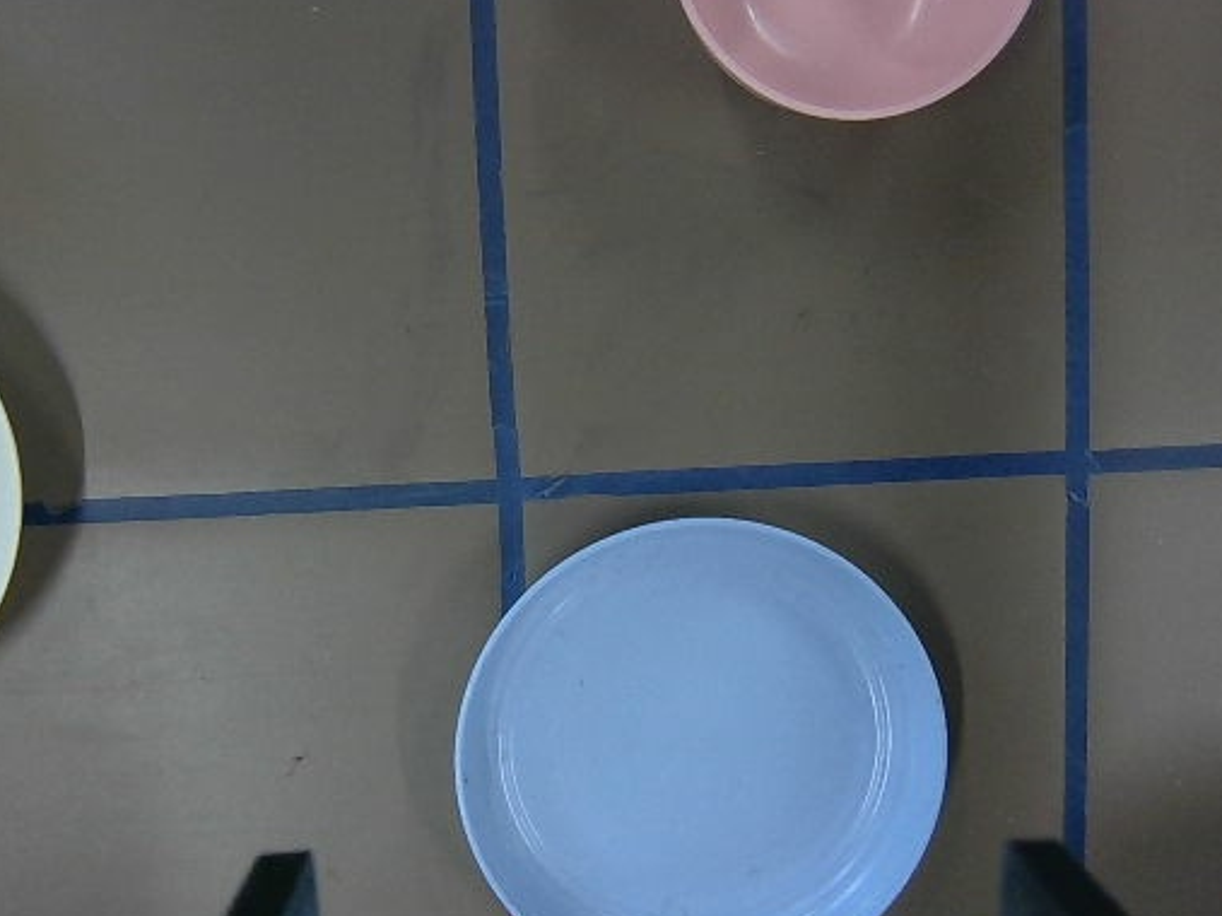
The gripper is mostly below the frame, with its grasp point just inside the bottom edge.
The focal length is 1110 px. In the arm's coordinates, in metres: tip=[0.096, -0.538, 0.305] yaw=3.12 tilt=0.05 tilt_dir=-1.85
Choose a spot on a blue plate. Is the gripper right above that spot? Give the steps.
Blue plate: pixel (700, 726)
Where the gripper would land: (591, 580)
Offset right in the image ≈ 0.044 m
Offset up in the image ≈ -0.066 m
Image right, in the arm's axes = (cos(yaw), sin(yaw)) = (cos(3.12), sin(3.12)) = (-1.000, 0.022)
Image up, in the arm's axes = (-sin(yaw), cos(yaw)) = (-0.022, -1.000)
Move = offset right * image right + offset up * image up = 0.044 * (-1.000, 0.022) + (-0.066) * (-0.022, -1.000) = (-0.043, 0.067) m
New position = tip + move = (0.096, -0.538) + (-0.043, 0.067) = (0.053, -0.471) m
Distance to move = sqrt((-0.043)^2 + 0.067^2) = 0.080 m
Lined up (within 0.02 m)? 0.080 >= 0.02, so no
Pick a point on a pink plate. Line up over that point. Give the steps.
Pink plate: pixel (849, 3)
Where the gripper would land: (591, 580)
Offset right in the image ≈ 0.107 m
Offset up in the image ≈ 0.230 m
Image right, in the arm's axes = (cos(yaw), sin(yaw)) = (cos(3.12), sin(3.12)) = (-1.000, 0.022)
Image up, in the arm's axes = (-sin(yaw), cos(yaw)) = (-0.022, -1.000)
Move = offset right * image right + offset up * image up = 0.107 * (-1.000, 0.022) + 0.230 * (-0.022, -1.000) = (-0.112, -0.228) m
New position = tip + move = (0.096, -0.538) + (-0.112, -0.228) = (-0.016, -0.766) m
Distance to move = sqrt((-0.112)^2 + (-0.228)^2) = 0.254 m
Lined up to begin with (within 0.02 m)? 0.254 >= 0.02, so no
